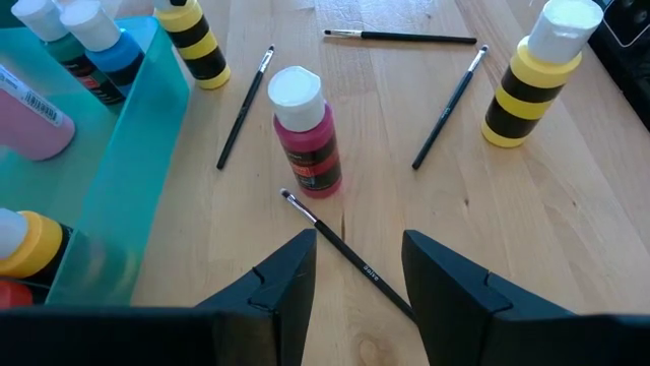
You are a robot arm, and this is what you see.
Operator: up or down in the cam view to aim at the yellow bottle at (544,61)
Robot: up
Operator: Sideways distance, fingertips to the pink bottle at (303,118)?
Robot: left by 2 centimetres
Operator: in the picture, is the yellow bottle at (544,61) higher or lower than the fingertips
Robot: higher
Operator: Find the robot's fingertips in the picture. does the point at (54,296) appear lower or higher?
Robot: lower
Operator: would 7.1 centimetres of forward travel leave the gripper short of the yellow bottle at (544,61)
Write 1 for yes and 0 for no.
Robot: 1
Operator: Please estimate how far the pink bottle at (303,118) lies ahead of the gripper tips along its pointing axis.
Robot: 7 centimetres
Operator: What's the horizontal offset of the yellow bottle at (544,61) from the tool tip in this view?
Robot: right by 11 centimetres
